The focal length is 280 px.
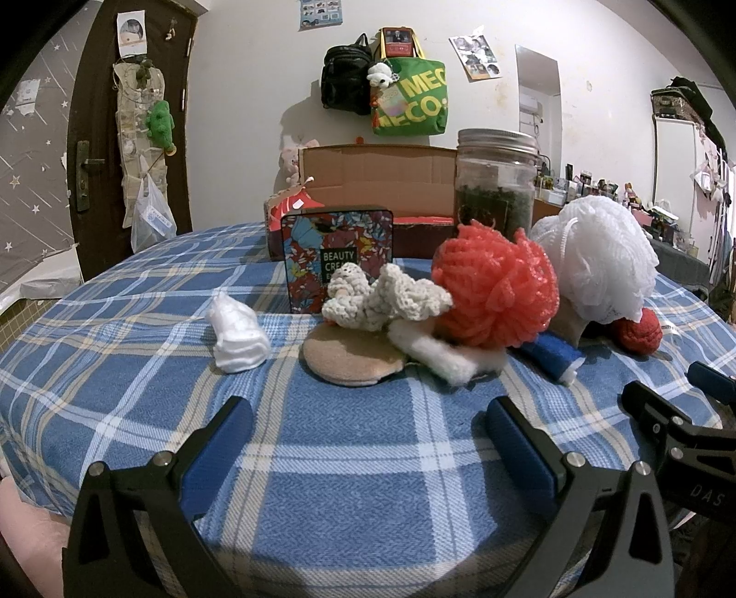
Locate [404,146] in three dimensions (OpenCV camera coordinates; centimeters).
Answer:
(6.3, -30.8, 43.5)

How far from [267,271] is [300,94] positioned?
1286mm

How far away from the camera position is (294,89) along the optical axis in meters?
0.98

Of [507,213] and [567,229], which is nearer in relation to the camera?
[567,229]

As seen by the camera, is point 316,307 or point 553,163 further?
point 553,163

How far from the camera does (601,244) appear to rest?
107 mm

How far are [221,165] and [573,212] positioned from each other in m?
1.53

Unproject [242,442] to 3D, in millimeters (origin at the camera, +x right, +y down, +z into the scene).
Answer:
(-49, 47, 93)

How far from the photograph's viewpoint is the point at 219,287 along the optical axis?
225mm

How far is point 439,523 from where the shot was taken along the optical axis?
6.9 centimetres

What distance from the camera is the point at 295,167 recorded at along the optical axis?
1.10 metres

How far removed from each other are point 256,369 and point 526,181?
0.20 metres

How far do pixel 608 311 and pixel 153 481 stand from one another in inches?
8.52

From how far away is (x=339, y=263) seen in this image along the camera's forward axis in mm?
175

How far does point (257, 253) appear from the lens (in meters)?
0.31

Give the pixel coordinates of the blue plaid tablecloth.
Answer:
(345, 483)

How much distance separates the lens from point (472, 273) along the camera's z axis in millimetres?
115

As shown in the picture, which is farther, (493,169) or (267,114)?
(267,114)
